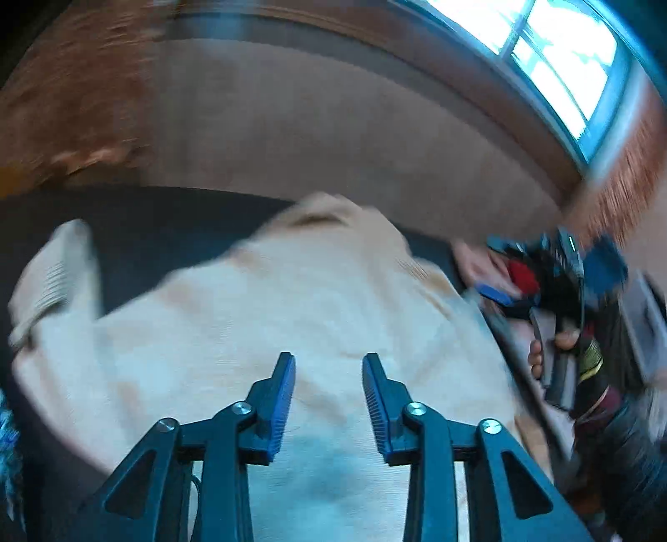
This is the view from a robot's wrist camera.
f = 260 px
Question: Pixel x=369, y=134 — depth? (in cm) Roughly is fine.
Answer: 49

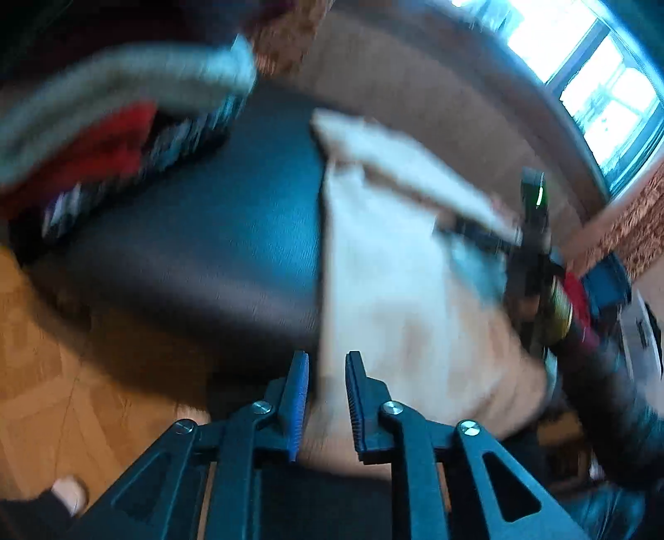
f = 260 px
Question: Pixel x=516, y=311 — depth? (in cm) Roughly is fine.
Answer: 25

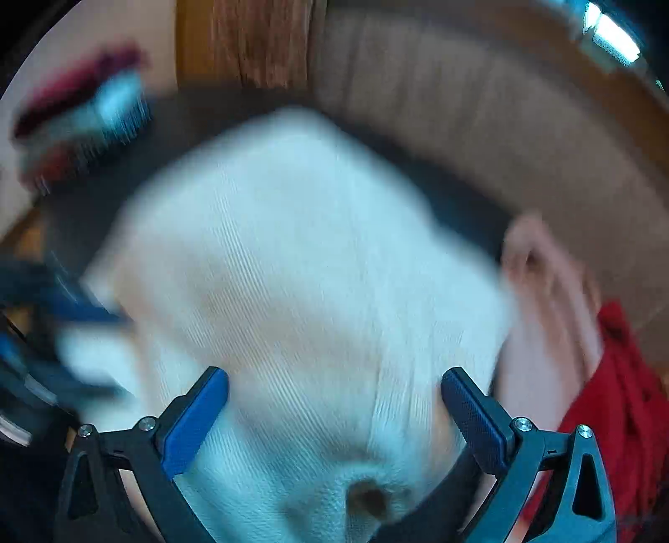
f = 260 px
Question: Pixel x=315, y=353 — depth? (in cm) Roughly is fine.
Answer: 13

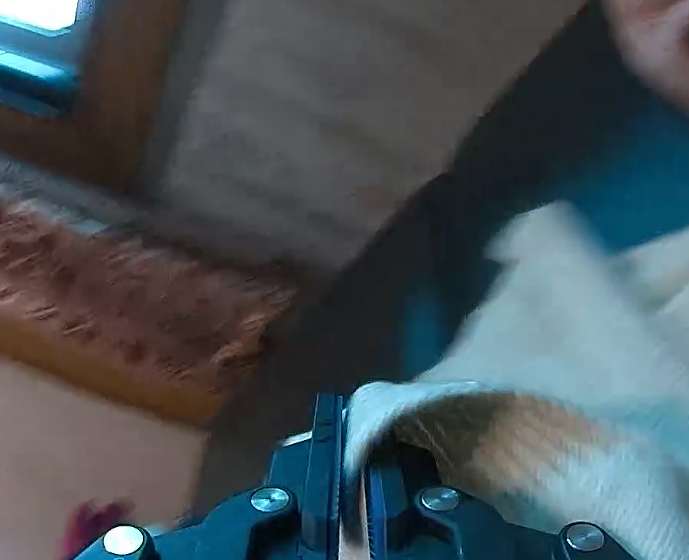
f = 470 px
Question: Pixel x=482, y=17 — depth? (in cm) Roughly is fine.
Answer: 48

